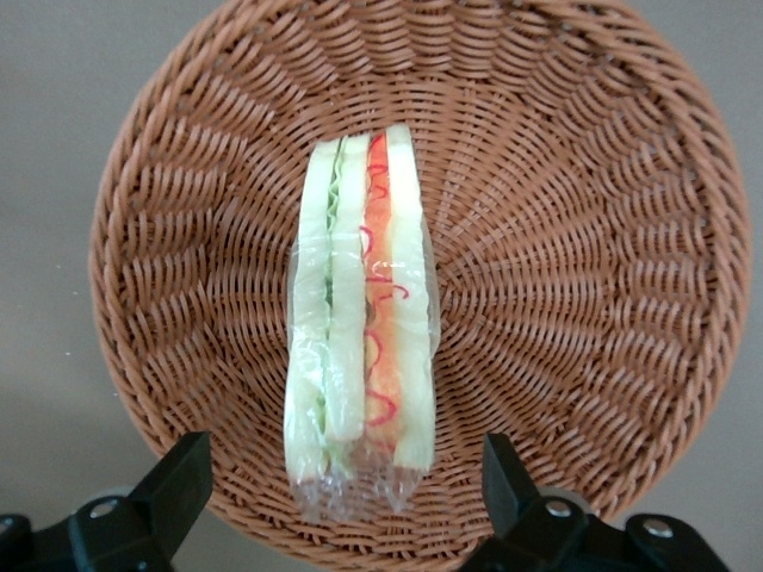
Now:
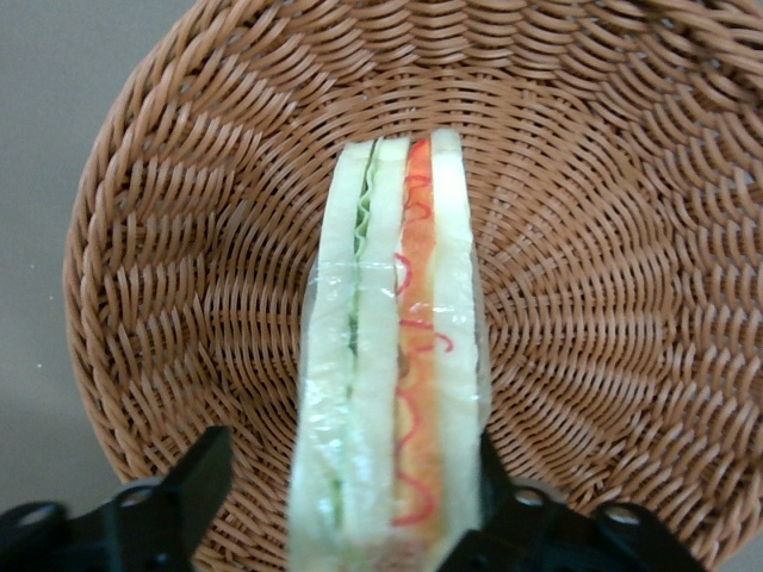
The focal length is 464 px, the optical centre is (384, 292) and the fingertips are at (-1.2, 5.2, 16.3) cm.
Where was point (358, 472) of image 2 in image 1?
[336, 387]
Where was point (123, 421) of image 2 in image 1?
[144, 387]
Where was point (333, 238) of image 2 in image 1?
[309, 219]
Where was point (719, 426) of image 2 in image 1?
[652, 364]
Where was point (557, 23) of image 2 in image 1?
[482, 32]
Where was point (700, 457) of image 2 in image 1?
[639, 392]
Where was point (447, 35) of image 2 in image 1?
[395, 47]
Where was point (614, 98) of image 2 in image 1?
[539, 90]
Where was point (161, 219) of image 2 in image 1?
[167, 216]
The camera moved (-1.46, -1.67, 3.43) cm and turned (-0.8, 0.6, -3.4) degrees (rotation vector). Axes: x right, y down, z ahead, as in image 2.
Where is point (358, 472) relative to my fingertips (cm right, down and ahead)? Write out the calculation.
In image 1: (336, 387)
Lens distortion: small
Corrected for the turn = (336, 387) rotated by (0.8, -0.6, 3.4) degrees = (326, 377)
Disparity in y = 377 - 472 = -95 px
Pixels from centre = 377 - 292 = 85 px
Depth = (focal length * move down - pixels from centre * move ahead) / disparity = (464 * (-1.67) - 85 * 3.43) / (-95) = (-774.88 - 291.55) / (-95) = -1066.43 / (-95) = 11.2 cm
Right of the camera = (x - centre x) * depth / focal length = (358 - 384) * 11.2 / 464 = -0.6 cm
Down from the camera = (y - centre y) * depth / focal length = (472 - 292) * 11.2 / 464 = 4.3 cm
Offset = (right, down, depth) - fingertips = (-0.6, 4.3, 11.2) - (-1.2, 5.2, 16.3) = (0.6, -0.9, -5.1) cm
Would the fingertips close on that exact spot? maybe
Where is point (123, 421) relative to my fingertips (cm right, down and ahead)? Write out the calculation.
In image 1: (144, 387)
Lens distortion: small
Corrected for the turn = (144, 387) rotated by (0.8, -0.6, 3.4) degrees = (133, 366)
Disparity in y = 366 - 421 = -55 px
Pixels from centre = 366 - 292 = 74 px
Depth = (focal length * move down - pixels from centre * move ahead) / disparity = (464 * (-1.67) - 74 * 3.43) / (-55) = (-774.88 - 253.82) / (-55) = -1028.7 / (-55) = 18.7 cm
Right of the camera = (x - centre x) * depth / focal length = (123 - 384) * 18.7 / 464 = -10.5 cm
Down from the camera = (y - centre y) * depth / focal length = (421 - 292) * 18.7 / 464 = 5.2 cm
Offset = (right, down, depth) - fingertips = (-10.5, 5.2, 18.7) - (-1.2, 5.2, 16.3) = (-9.3, 0.0, 2.4) cm
Would the fingertips close on that exact spot? no
